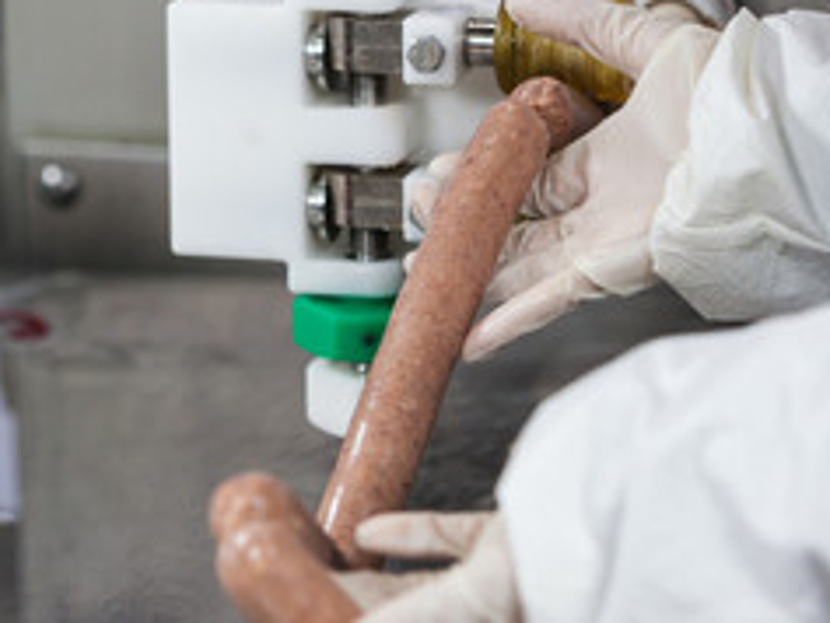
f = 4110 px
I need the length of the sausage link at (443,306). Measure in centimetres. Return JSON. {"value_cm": 17}
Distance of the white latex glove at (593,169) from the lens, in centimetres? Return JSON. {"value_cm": 144}
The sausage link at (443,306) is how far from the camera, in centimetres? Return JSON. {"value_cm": 136}
